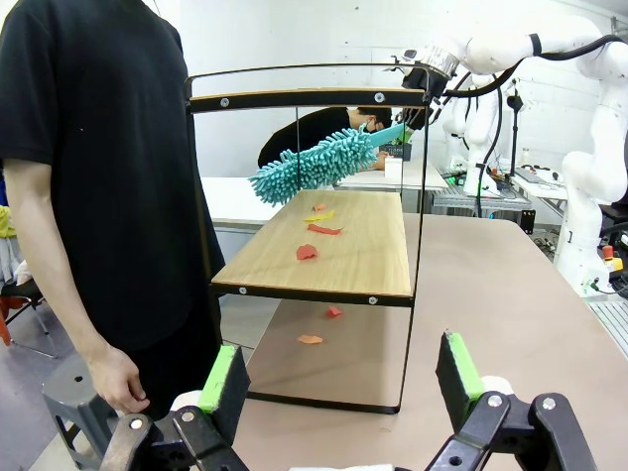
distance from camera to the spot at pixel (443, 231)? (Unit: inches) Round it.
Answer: 37
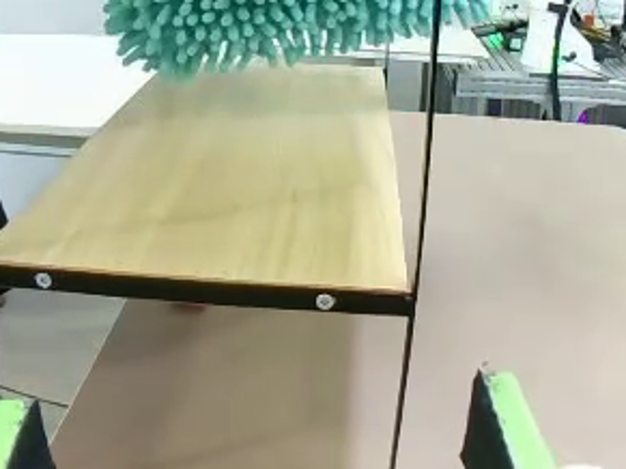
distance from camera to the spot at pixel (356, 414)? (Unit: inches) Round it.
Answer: 20
